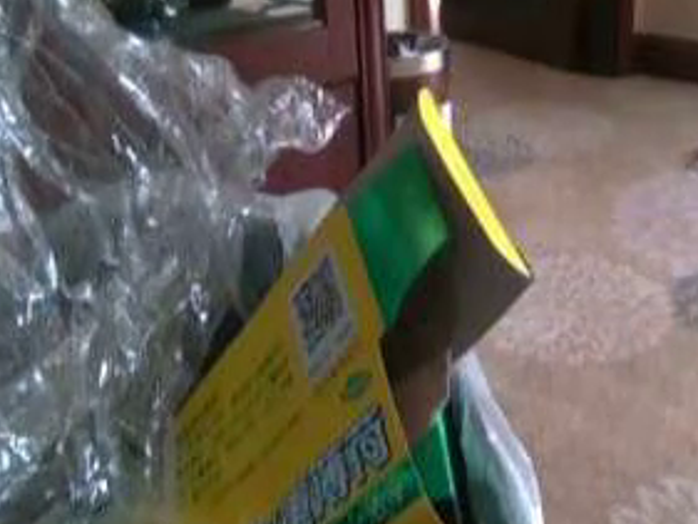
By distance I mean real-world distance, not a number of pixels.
> I want to know how far the spot at pixel (614, 130) is from the spot at pixel (212, 11). Tell me briefly.
1.26 m or so.
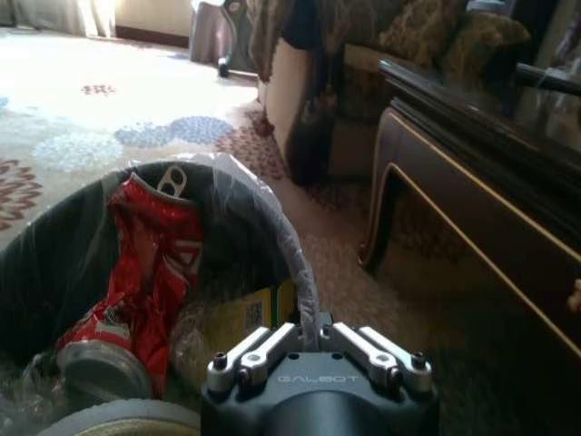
> I want to know how far the dark wooden table at (472, 182) is from the spot at pixel (434, 36). Tell me briefly.
1.08 m or so.
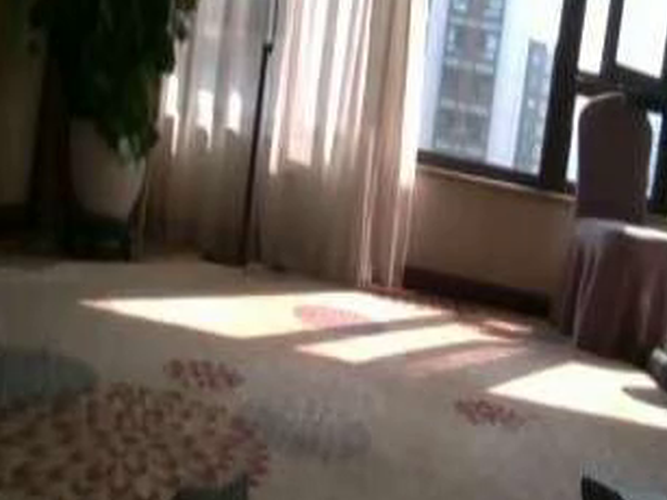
> I want to know how far the spot at pixel (368, 20) is from the spot at pixel (279, 301). Tell me briefly.
1.22 m or so.
